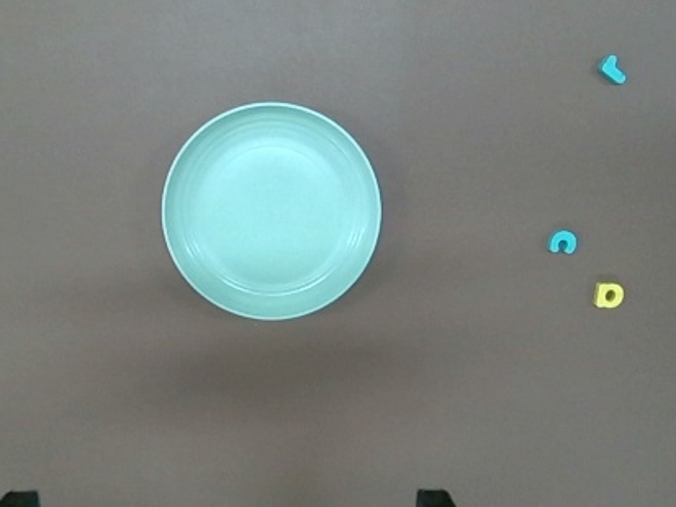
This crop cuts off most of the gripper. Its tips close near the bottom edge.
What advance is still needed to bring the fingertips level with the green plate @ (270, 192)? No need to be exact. 43 centimetres in the pointing direction.
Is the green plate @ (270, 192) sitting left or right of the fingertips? It's right for the green plate @ (270, 192).
